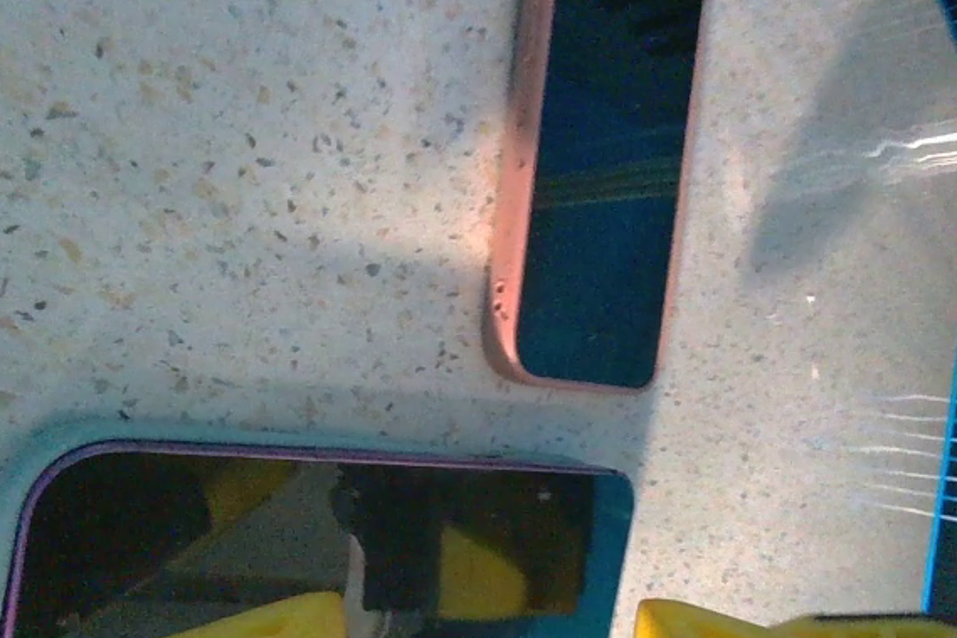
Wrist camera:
Input: Answer with one object name: which is farther from the gripper's fingertips, the glossy black purple-rimmed phone at [296, 579] or the pink-rimmed phone at [597, 177]?
Output: pink-rimmed phone
Input: Toward which side of the picture must the teal phone case at [14, 514] be pushed to come into line with the gripper?
Output: right
Input: Is the pink-rimmed phone at [597, 177] located up or down from the teal phone case at [14, 514], as seen in the picture?
Output: up
Input: Against the pink-rimmed phone at [597, 177], is the teal phone case at [14, 514] nearer to or farther from the camera? Reply closer or farther.
Output: closer
